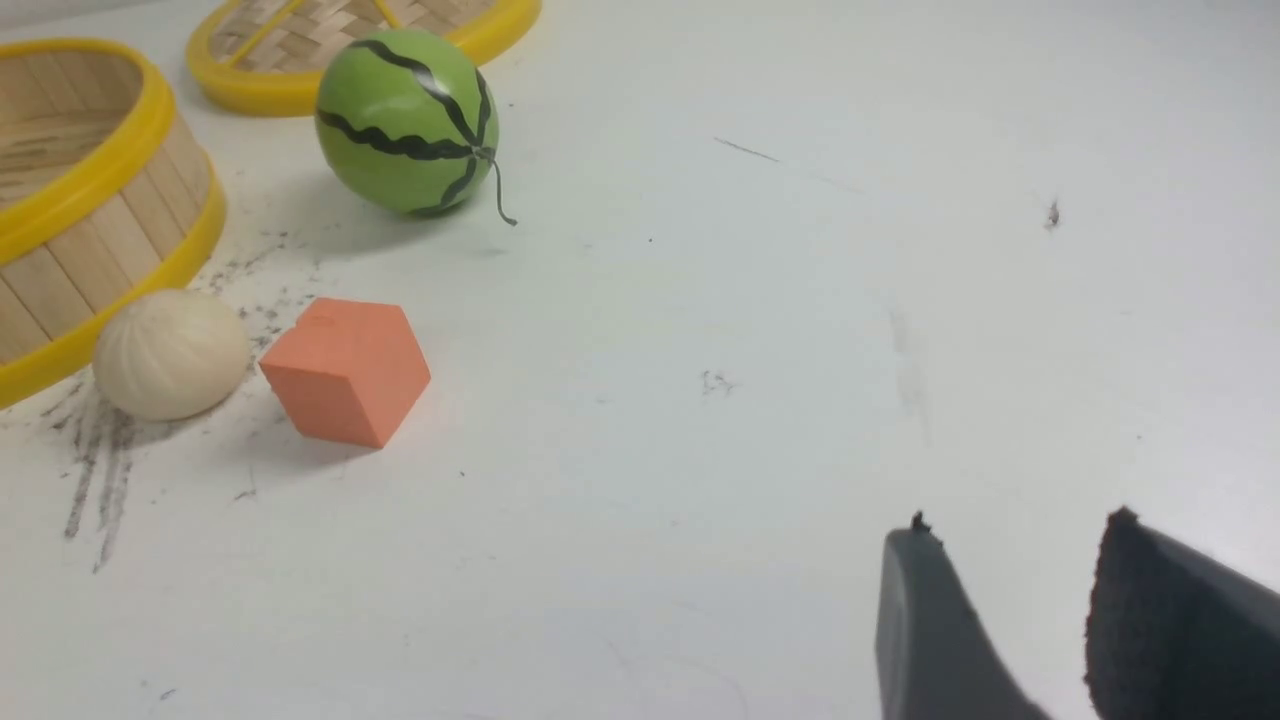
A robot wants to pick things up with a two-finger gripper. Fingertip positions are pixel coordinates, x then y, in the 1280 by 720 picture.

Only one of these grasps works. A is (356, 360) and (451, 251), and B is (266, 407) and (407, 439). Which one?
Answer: B

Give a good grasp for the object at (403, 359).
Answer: [[270, 428], [439, 344]]

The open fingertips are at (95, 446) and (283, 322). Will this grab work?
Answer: Yes

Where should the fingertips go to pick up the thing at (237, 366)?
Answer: [[69, 439], [291, 315]]

